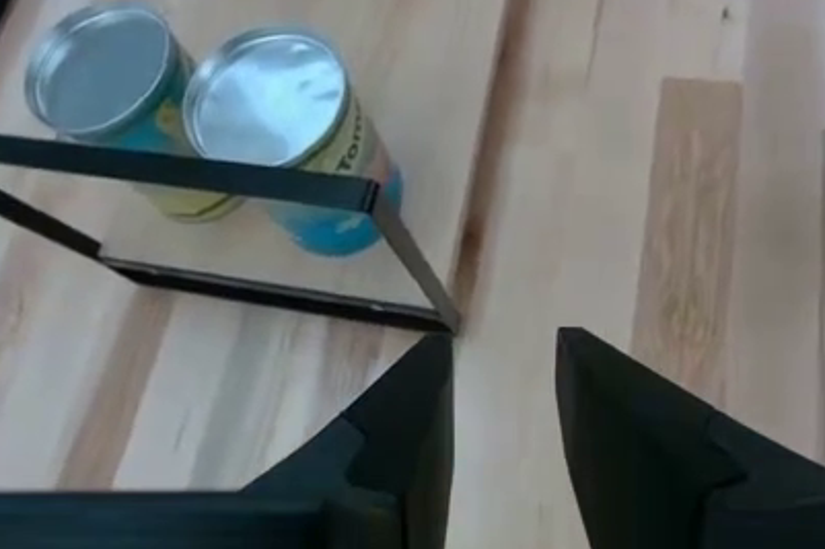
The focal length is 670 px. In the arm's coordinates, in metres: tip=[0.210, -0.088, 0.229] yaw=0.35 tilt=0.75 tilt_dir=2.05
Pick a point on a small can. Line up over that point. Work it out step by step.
Small can: at (272, 110)
Where the gripper would land: (522, 465)
Gap right in the picture ≈ -0.091 m
Gap up in the picture ≈ 0.127 m
Picture right, in the arm's axes = (cos(yaw), sin(yaw)) = (cos(0.35), sin(0.35)) = (0.939, 0.343)
Picture up, in the arm's axes = (-sin(yaw), cos(yaw)) = (-0.343, 0.939)
Move = gap right × picture right + gap up × picture up = -0.091 × (0.939, 0.343) + 0.127 × (-0.343, 0.939) = (-0.129, 0.088) m
Target = tip + move = (0.210, -0.088) + (-0.129, 0.088) = (0.081, 0.000) m
Length of the move = √((-0.129)² + 0.088²) = 0.156 m
Lined up already (within 0.02 m)? 0.156 ≥ 0.02, so no
